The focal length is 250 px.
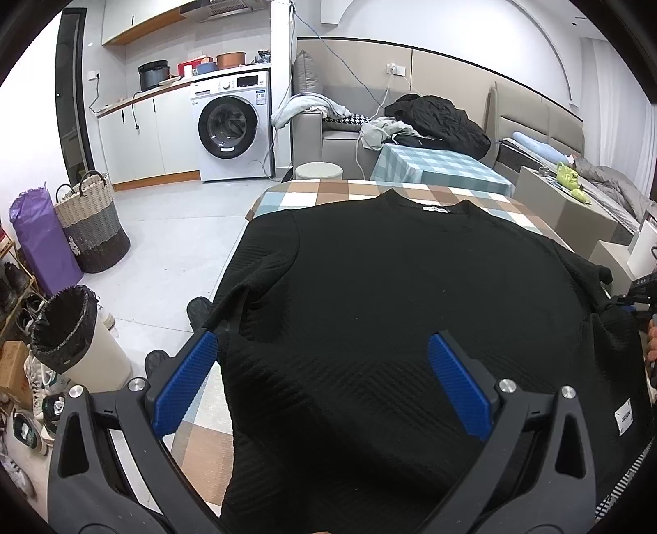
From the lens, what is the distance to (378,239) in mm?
428

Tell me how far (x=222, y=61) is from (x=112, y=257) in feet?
6.50

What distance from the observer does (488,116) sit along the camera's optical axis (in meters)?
2.17

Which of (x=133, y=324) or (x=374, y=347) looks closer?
(x=374, y=347)

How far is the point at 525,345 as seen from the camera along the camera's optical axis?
9.17 inches

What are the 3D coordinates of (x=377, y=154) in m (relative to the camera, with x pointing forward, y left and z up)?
(1.719, -0.436, 0.801)

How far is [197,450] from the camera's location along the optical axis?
178mm

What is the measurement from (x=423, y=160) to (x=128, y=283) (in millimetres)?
1821

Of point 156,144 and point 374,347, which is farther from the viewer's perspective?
point 156,144

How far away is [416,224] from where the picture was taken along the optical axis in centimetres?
47.9

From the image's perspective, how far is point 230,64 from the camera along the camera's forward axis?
5.631 ft

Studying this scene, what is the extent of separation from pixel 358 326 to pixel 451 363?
198mm

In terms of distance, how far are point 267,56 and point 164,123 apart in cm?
120.4

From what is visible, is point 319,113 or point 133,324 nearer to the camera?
point 133,324

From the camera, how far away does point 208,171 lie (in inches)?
82.74

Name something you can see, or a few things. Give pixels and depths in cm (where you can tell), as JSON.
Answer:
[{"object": "purple bag", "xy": [39, 238]}, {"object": "black ribbed knit sweater", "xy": [394, 312], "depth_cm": 29.8}]

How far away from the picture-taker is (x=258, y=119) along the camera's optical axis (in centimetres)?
183.0

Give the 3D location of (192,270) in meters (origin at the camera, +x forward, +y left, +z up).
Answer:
(1.206, 0.663, -0.041)
